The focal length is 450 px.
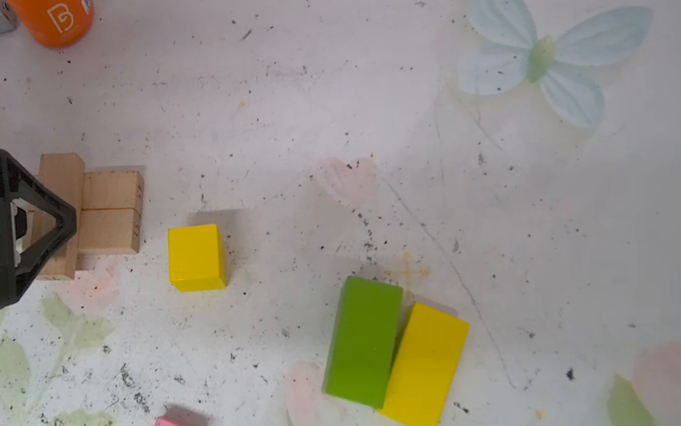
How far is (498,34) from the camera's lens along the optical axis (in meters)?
0.347

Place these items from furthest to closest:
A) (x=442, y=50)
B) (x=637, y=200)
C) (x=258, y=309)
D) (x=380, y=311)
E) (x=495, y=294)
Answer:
(x=442, y=50) > (x=637, y=200) > (x=495, y=294) > (x=258, y=309) > (x=380, y=311)

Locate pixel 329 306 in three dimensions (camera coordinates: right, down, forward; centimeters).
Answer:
(-0.8, 5.3, 27.5)

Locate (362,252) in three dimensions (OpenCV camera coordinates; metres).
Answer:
(0.010, 0.024, 0.288)

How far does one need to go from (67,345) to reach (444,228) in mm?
243

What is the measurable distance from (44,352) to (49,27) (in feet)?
0.697

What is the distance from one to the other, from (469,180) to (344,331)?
0.124 m

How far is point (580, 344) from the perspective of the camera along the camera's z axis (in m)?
0.285

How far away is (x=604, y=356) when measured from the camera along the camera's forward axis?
0.934ft

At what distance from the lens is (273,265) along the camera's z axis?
0.915 ft

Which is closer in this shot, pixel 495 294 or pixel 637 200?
pixel 495 294

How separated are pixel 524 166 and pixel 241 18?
0.678 ft

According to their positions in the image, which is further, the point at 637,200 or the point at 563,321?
the point at 637,200

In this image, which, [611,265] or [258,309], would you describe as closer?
[258,309]

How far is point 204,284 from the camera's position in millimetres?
254

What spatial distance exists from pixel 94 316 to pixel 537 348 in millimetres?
260

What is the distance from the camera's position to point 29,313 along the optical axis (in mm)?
249

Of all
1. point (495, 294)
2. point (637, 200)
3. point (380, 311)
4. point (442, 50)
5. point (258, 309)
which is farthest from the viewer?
point (442, 50)

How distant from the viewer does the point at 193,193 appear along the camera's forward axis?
28.9 cm

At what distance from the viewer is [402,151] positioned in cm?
31.3

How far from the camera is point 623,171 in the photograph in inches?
12.69

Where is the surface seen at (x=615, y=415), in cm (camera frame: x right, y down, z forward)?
(13.9, 10.2, 27.5)

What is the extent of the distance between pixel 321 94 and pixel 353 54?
34 mm
